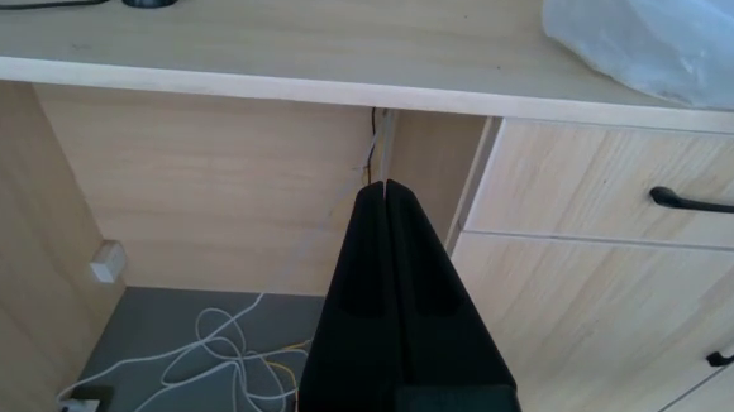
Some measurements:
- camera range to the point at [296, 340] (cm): 111.0
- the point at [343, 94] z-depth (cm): 29.5
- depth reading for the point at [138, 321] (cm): 109.3
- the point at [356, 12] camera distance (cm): 41.3
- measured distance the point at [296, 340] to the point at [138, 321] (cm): 43.7
